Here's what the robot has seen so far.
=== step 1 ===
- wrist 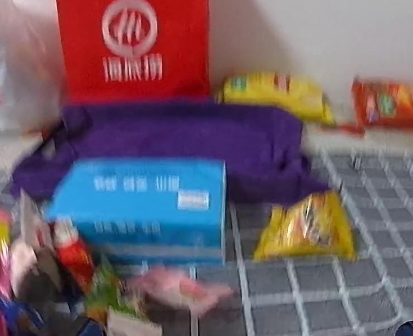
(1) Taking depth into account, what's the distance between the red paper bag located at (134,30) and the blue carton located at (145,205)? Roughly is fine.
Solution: ~31cm
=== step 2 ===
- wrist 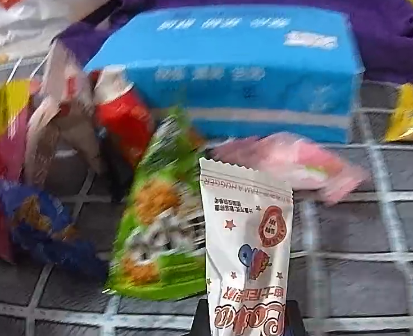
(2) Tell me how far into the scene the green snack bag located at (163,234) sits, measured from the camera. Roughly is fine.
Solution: ~13cm
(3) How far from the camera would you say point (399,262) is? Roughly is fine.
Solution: ~13cm
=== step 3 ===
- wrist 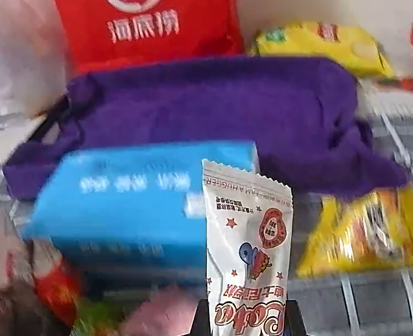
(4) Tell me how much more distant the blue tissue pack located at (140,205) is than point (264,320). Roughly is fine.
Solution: ~11cm
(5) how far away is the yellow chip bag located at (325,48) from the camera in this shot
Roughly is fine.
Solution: ~40cm
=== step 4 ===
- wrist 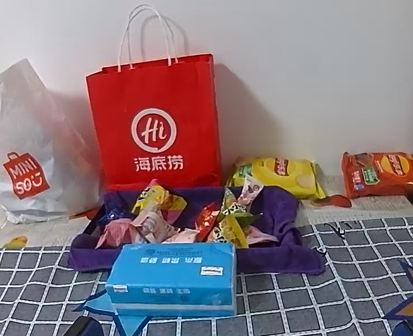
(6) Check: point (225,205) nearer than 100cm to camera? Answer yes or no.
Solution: yes
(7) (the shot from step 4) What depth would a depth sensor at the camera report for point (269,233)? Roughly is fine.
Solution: ~52cm
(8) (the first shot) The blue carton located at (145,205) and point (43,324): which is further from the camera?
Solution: the blue carton located at (145,205)
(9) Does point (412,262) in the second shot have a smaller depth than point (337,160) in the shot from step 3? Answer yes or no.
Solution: yes
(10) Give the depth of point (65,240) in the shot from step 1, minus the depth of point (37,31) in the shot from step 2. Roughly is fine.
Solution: -20cm
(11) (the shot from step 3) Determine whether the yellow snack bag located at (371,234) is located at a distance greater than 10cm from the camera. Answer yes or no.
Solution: yes
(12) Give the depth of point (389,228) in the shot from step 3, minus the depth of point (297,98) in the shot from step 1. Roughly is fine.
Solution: -35cm
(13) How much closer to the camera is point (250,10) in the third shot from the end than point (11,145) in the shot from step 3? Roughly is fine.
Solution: 22cm
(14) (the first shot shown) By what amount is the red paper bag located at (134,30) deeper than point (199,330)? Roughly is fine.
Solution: ~23cm
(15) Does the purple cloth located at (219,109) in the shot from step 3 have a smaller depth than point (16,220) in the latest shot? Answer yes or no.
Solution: yes
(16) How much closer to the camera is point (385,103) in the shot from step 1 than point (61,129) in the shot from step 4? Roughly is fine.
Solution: 10cm
